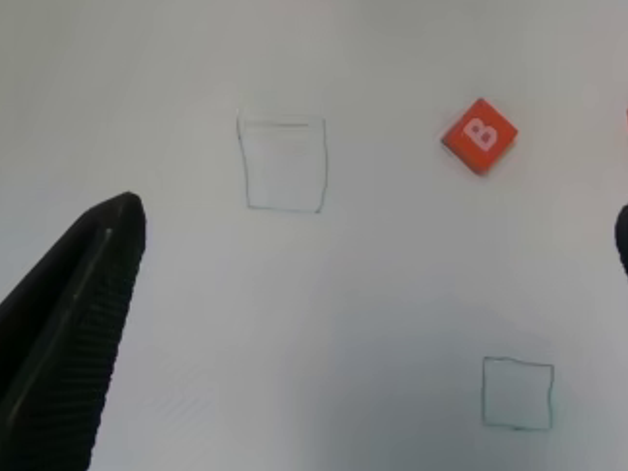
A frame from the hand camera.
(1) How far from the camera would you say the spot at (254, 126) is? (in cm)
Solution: Looks like 35.3 cm.
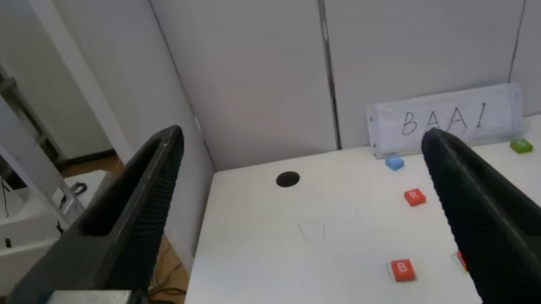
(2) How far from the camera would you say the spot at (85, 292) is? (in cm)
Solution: Looks like 6.3 cm.
